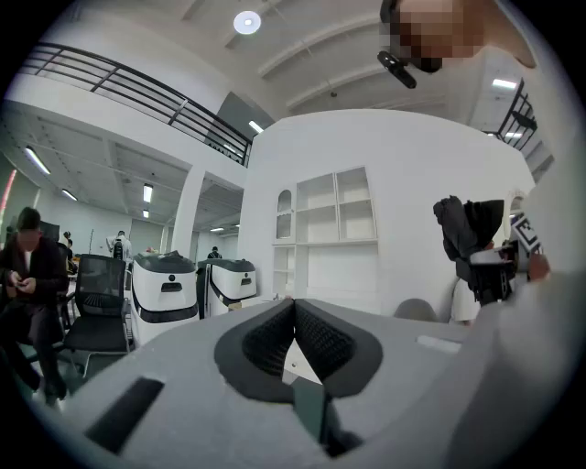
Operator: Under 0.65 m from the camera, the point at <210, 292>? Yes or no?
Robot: no
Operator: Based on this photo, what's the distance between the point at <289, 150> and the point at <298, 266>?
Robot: I get 1.71 m.
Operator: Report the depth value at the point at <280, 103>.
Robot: It's 3.74 m away.
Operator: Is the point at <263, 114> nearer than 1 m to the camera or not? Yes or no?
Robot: no
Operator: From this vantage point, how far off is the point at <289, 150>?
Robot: The point at <289, 150> sits about 1.95 m away.
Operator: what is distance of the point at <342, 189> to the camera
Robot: Close to 1.35 m.
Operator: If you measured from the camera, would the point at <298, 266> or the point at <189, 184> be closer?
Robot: The point at <298, 266>, by the look of it.
